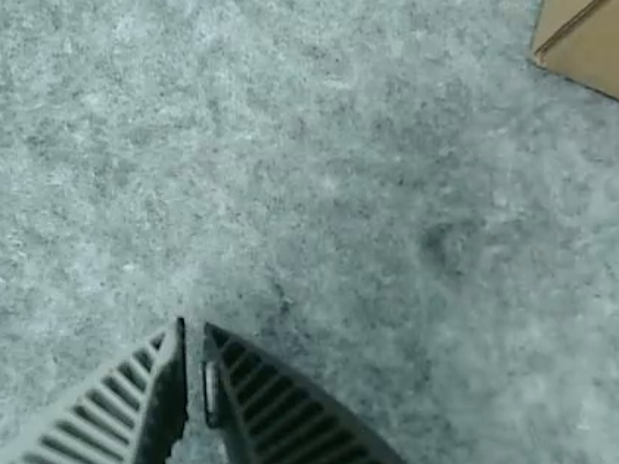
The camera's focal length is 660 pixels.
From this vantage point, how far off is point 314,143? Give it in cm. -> Somewhere near 16.9 centimeters.
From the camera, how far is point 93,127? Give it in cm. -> 16.1 centimeters or so.
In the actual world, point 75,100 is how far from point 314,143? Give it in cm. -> About 6.0 centimeters, straight-line.
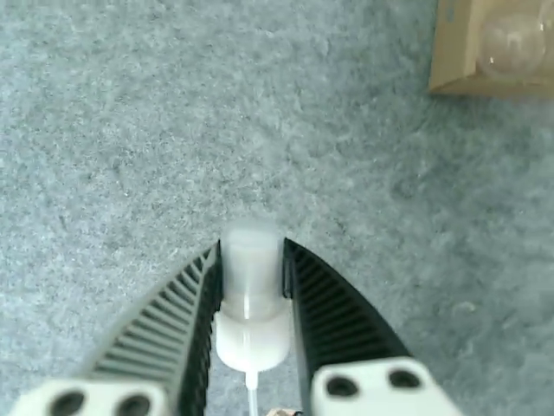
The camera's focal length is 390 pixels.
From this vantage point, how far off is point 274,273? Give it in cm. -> Somewhere near 12.6 centimeters.
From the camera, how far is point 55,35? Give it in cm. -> 25.3 centimeters or so.
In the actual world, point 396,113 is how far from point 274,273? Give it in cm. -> About 15.3 centimeters, straight-line.
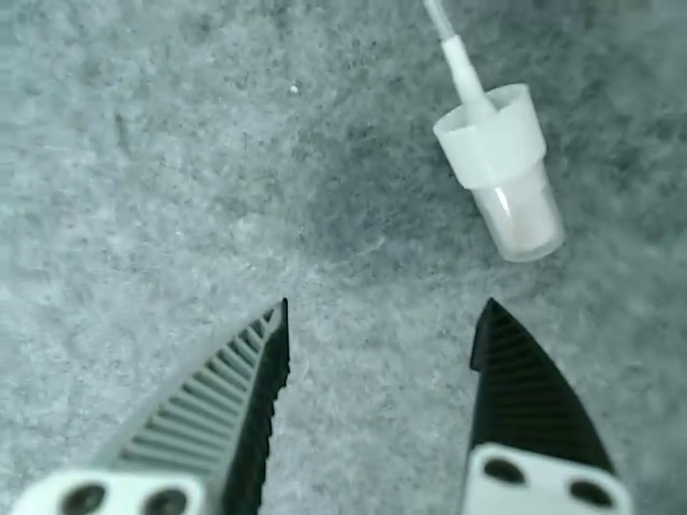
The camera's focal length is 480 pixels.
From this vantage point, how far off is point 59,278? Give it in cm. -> Somewhere near 16.4 centimeters.
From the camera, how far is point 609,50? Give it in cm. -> 13.1 centimeters or so.
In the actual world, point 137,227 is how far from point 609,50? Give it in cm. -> About 14.8 centimeters, straight-line.
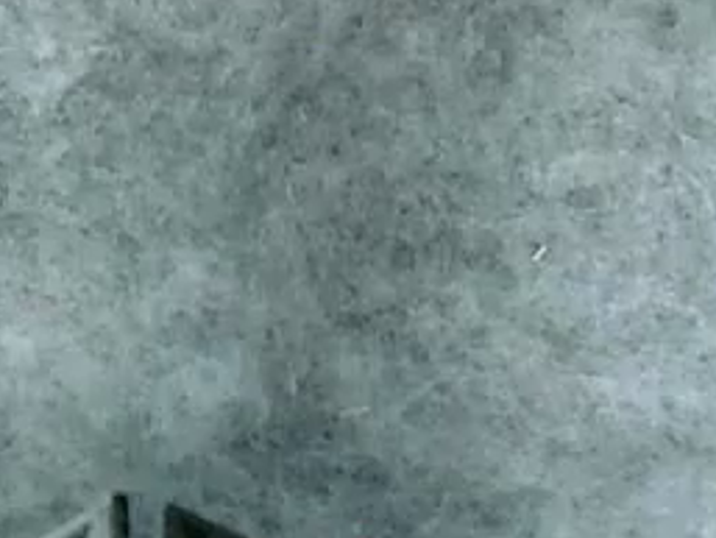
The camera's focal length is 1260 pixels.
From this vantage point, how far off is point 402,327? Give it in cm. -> Somewhere near 17.1 centimeters.
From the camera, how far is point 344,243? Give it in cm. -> 17.3 centimeters or so.
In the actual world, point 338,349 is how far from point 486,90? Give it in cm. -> About 4.4 centimeters, straight-line.
